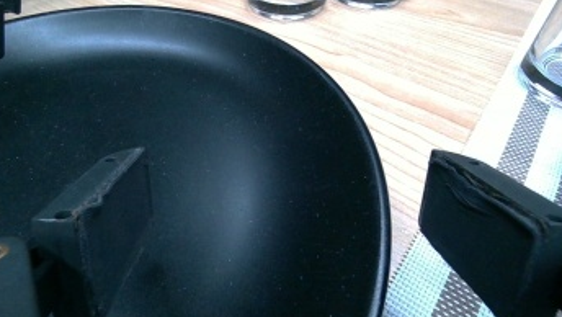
Q: What's the range from the camera to the point at [23, 10]? Tell me briefly.
A: It's about 9.7 inches away.
Q: So how far away from us is the point at [107, 187] in this picture? Tell me briefly.
A: The depth is 2.7 inches.
Q: Which sits in front relative to the camera, the point at [464, 111] or the point at [371, 265]? Tell me briefly.
A: The point at [371, 265], I think.
Q: How far from the camera would you say the point at [371, 116] is? Tell me briefly.
A: Around 7.1 inches.
Q: How far is the point at [335, 278] from me, looking through this camera? Tell me briefly.
A: Depth: 3.6 inches.
